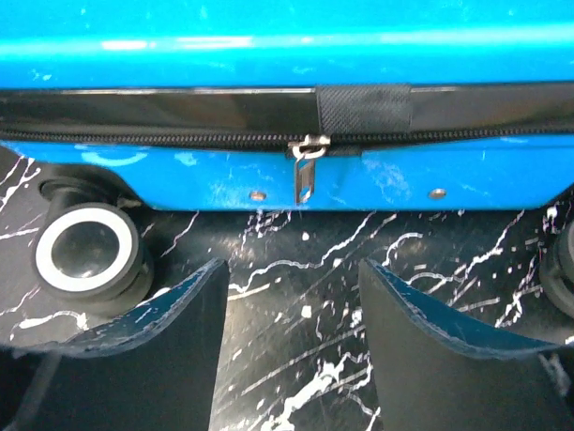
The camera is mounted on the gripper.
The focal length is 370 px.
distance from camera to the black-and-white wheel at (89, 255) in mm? 194 mm.
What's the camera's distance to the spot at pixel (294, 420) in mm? 196 mm.
